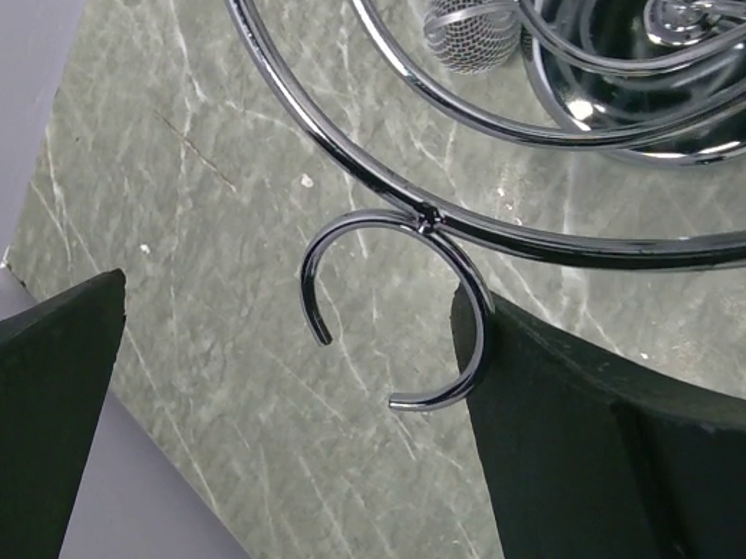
- From the camera's view, which side of the purple microphone, left or right, is nearer to the gripper?
= left
- If I crop the image to keep only what lies right of the gripper, will the purple microphone still be in the crop?
= yes
